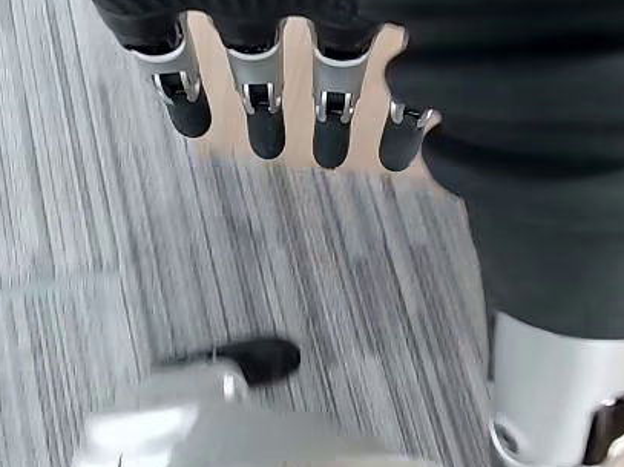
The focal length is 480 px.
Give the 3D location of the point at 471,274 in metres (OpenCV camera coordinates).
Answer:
(0.217, 0.058, 0.660)

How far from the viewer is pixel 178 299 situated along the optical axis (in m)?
0.563

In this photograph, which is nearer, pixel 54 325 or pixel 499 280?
pixel 499 280

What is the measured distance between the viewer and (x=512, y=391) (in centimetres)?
7.8

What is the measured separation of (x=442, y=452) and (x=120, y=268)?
454mm

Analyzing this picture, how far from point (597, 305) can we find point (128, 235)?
569mm

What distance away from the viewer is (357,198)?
2.135ft

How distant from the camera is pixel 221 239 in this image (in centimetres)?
59.3

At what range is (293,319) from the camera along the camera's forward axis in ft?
1.930

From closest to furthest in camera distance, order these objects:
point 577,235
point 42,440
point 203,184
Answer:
point 577,235 < point 42,440 < point 203,184

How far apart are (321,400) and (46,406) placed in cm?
30.8

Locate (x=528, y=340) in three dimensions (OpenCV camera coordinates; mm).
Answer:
(32, 16, 71)

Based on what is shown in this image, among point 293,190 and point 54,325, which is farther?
point 293,190

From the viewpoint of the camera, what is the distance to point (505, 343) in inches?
2.94

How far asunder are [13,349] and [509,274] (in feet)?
1.907

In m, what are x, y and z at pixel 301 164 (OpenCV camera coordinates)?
(-0.015, -0.090, 0.640)

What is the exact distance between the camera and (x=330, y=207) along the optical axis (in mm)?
638

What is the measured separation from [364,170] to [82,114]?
363 mm

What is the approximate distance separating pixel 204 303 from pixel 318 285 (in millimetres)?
144

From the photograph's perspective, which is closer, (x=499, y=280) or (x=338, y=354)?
(x=499, y=280)

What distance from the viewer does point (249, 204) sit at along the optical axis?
24.13 inches

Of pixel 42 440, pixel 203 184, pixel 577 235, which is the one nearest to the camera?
pixel 577 235

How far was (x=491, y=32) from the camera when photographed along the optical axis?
0.165ft
